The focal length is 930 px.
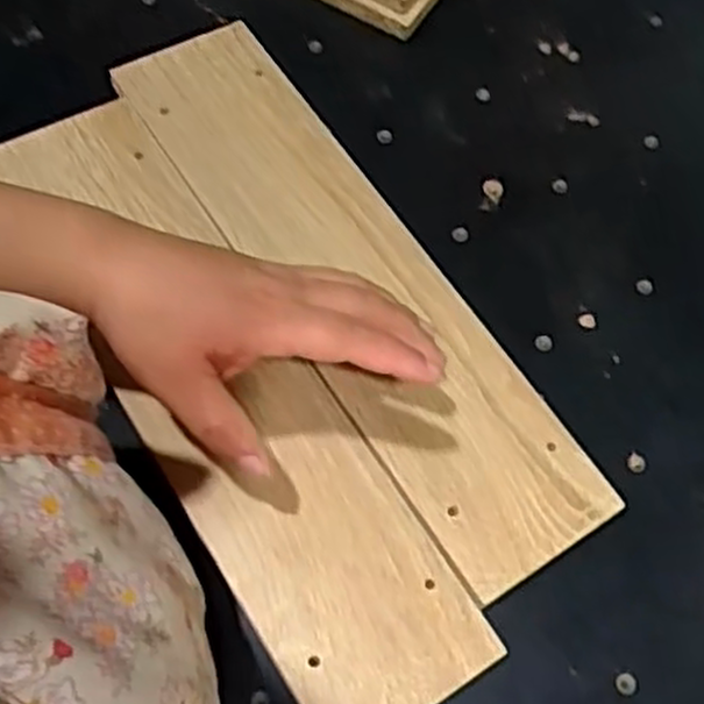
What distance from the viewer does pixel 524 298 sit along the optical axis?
52.7cm

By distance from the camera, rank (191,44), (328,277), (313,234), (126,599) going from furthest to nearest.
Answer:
(191,44) → (313,234) → (328,277) → (126,599)

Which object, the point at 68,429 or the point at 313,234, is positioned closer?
the point at 68,429

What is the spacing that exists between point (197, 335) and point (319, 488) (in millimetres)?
113

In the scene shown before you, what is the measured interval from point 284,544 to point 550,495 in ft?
0.442

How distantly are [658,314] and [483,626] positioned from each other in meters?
0.217

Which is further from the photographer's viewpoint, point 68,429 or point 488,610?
point 488,610

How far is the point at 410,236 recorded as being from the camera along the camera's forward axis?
532mm

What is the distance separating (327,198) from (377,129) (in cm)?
7.0

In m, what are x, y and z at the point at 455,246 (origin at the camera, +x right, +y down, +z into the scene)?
(0.062, -0.063, 0.553)

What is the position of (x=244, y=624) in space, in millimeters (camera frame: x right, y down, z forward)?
(-49, 125, 427)

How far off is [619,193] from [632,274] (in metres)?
0.063

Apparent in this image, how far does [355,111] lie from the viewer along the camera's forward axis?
58.3 centimetres

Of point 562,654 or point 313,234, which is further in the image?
point 313,234

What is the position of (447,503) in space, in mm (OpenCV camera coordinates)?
(47, 75, 454)

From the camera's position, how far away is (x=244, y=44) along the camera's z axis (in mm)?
597

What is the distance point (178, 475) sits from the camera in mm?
453

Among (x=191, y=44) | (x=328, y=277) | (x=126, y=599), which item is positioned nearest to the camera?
(x=126, y=599)

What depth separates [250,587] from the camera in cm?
42.9

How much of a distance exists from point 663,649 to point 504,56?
1.274 ft

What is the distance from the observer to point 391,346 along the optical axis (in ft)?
1.264

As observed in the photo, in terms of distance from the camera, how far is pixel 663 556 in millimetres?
460

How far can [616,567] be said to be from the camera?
45.7 centimetres
